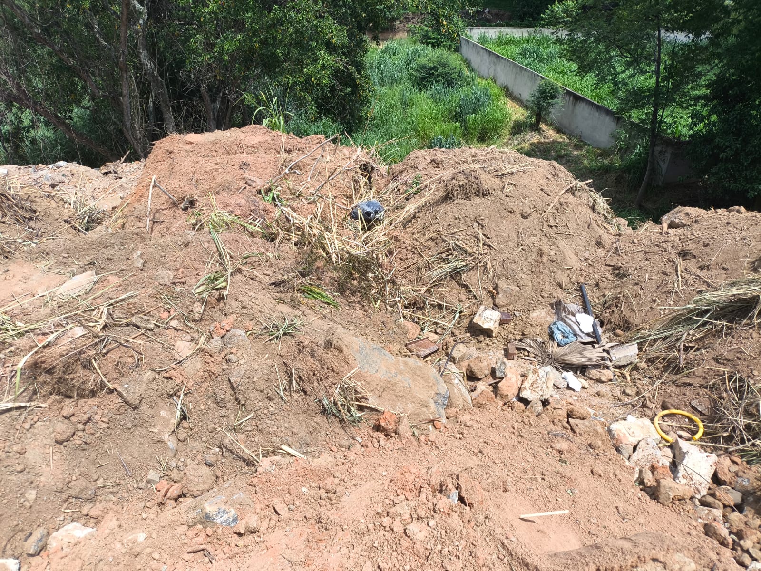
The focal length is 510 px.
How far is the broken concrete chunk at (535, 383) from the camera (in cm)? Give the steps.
Opposite edges: (521, 385), (553, 385)
Actual size ≈ 22.5 cm
Apparent size = 553 - 521 = 32 px
Distance from the camera = focal length · actual size / apparent size = 510 · 22.5 / 32 = 358.6 cm
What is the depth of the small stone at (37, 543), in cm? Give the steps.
Opposite edges: (46, 529), (26, 555)
Actual size ≈ 15.7 cm
Apparent size = √((46 - 26)² + (555 - 529)²) = 33 px
Distance from the camera = focal length · actual size / apparent size = 510 · 15.7 / 33 = 242.6 cm
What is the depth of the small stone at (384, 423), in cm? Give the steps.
Opposite edges: (394, 412), (384, 435)
Actual size ≈ 15.3 cm
Apparent size = √((394 - 384)² + (435 - 412)²) = 25 px
Distance from the camera = focal length · actual size / apparent size = 510 · 15.3 / 25 = 312.1 cm
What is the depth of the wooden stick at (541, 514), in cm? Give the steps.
Opposite edges: (519, 517), (569, 511)
Actual size ≈ 25.9 cm
Apparent size = √((569 - 519)² + (517 - 511)²) = 50 px
Distance from the camera = focal length · actual size / apparent size = 510 · 25.9 / 50 = 264.2 cm
